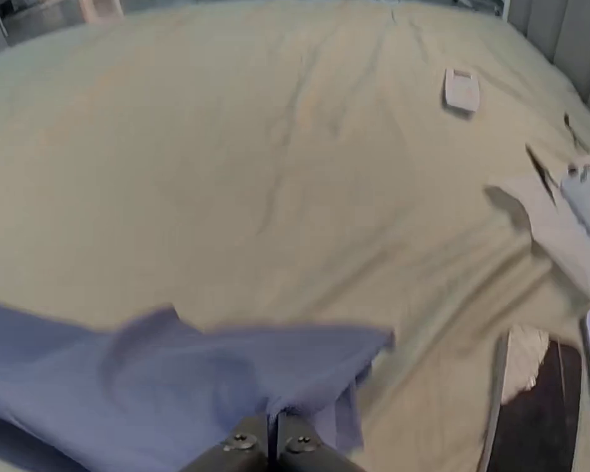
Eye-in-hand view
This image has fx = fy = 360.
**Question:** How far from the camera would you say pixel column 527, row 431 is? (in cm)
**Answer:** About 19.3 cm.

**Question:** Please tell me the depth of pixel column 71, row 24 as seen from the camera. (in cm)
**Answer:** About 308.7 cm from the camera.

**Question:** For this image, determine the depth of pixel column 538, row 187. (in cm)
**Answer:** It's roughly 34.3 cm from the lens.

**Question:** What distance is pixel column 353, row 189 from the camera at? (in cm)
**Answer:** 34.3 cm.

**Question:** does pixel column 542, row 134 exceed 17 cm in distance from the camera
True or false?
**Answer:** true

**Question:** Let me know the depth of pixel column 436, row 1. (in cm)
**Answer:** Approximately 258.3 cm.

